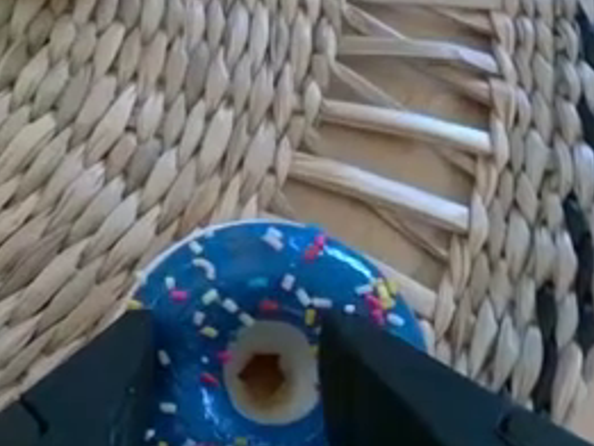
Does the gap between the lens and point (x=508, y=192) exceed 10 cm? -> Yes.
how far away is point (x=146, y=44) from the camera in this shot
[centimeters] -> 15.2 cm.
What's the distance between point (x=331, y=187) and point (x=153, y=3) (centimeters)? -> 5.4 cm.
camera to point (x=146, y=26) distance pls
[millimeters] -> 152 mm.
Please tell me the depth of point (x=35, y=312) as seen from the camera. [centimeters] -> 13.3 cm.
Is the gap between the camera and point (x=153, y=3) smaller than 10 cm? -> No.
